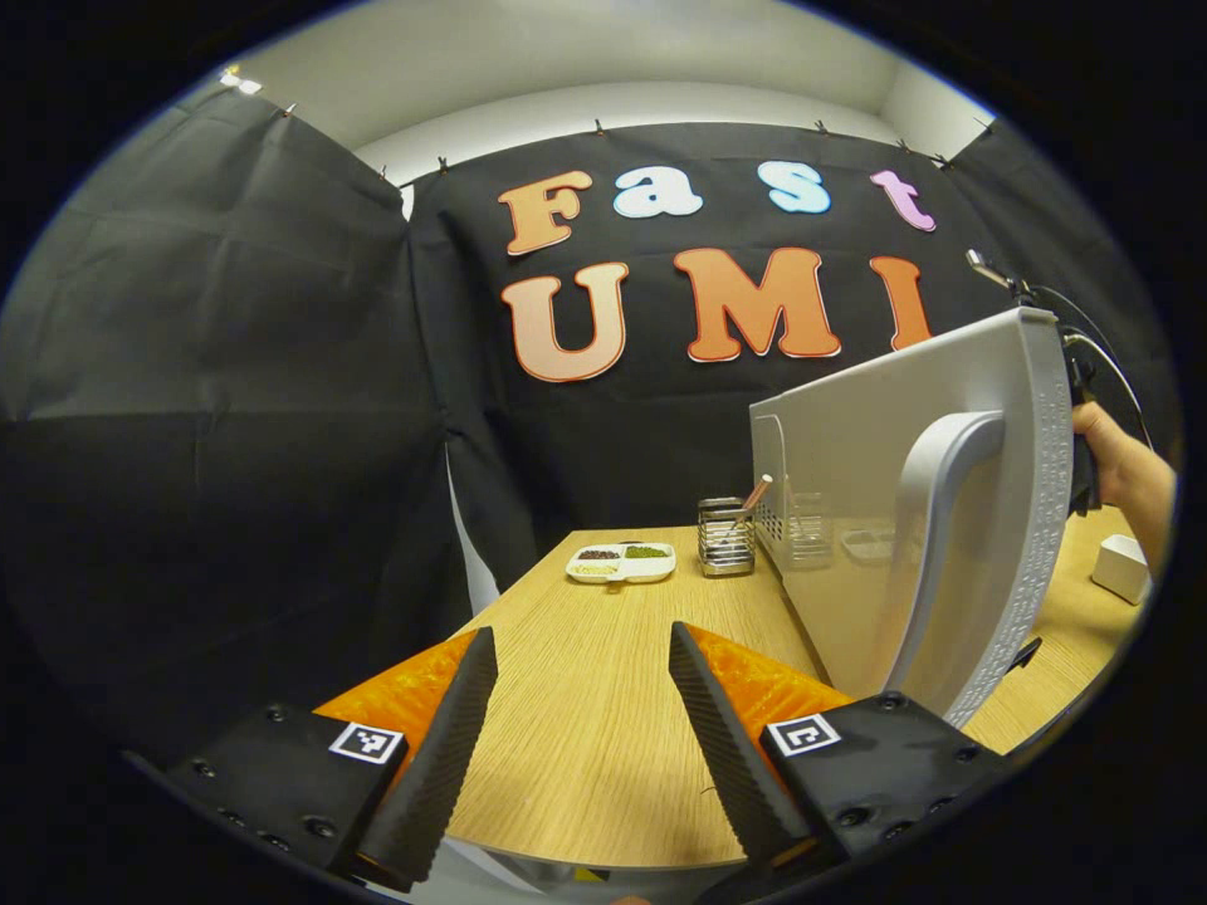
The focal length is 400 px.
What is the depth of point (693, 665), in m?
0.112
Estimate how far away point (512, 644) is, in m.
0.384
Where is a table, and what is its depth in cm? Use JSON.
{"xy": [594, 729], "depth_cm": 23.0}
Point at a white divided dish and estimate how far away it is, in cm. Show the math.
Pixel: (622, 561)
Edges: (566, 564), (676, 561)
Size in the image = sqrt((676 - 566)**2 + (564 - 561)**2) = 110 px
Real size ~ 18.0 cm
Distance = focal length * real size / size in the image = 400 * 18.0 / 110 = 65.5 cm
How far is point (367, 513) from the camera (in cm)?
79.2
